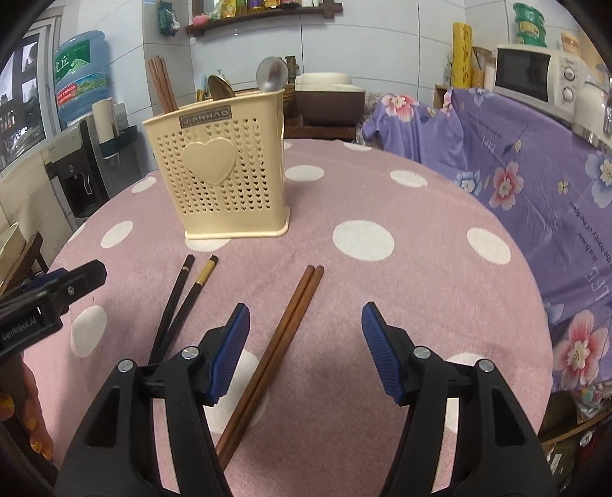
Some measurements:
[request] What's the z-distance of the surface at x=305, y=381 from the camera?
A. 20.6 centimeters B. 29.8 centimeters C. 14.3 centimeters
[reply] C.
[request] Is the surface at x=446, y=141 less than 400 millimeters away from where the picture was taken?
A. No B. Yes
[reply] A.
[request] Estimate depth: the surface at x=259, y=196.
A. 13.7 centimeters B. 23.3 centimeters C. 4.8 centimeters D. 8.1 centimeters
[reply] B.
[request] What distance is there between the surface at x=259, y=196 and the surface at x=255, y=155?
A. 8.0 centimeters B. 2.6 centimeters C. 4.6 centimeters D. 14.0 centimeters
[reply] C.
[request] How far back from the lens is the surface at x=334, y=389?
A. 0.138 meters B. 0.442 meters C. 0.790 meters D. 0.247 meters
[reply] A.
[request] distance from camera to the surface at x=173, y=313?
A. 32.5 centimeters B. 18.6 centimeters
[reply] B.
